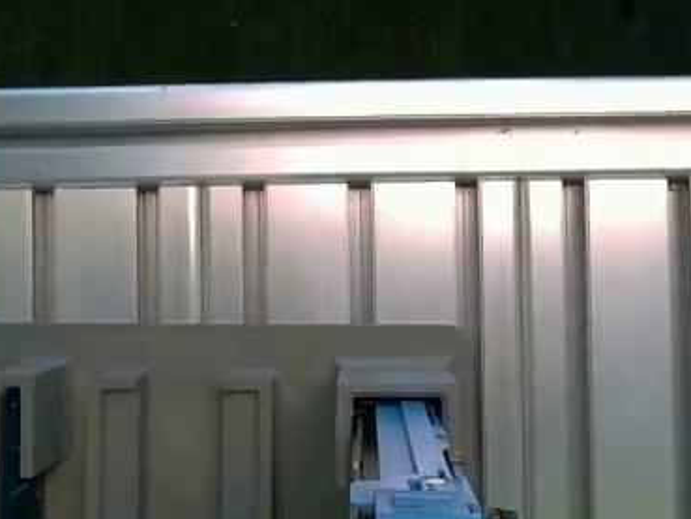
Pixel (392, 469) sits 17.6cm from the camera.
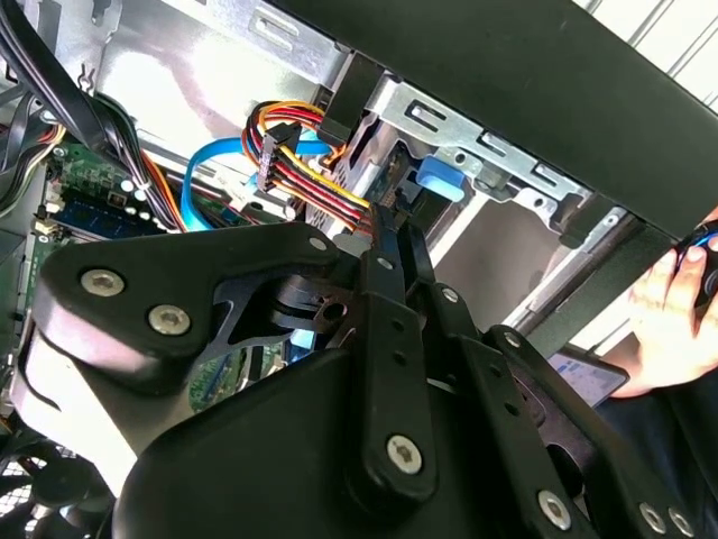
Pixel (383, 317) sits 9.6cm from the camera.
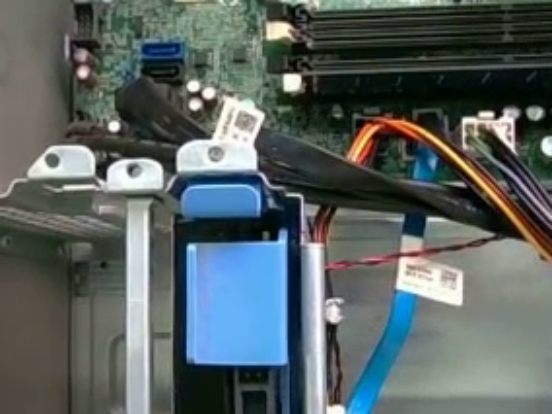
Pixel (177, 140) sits 25.2cm from the camera.
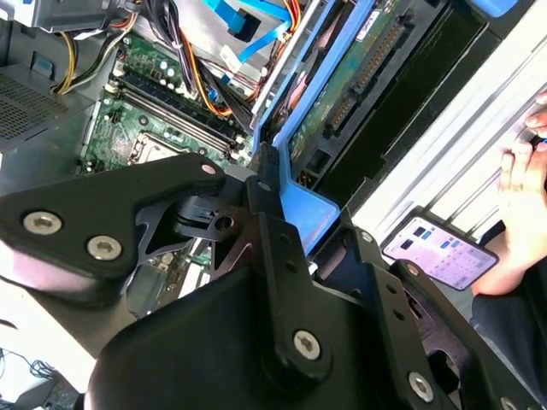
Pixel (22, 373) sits 187.5cm from the camera.
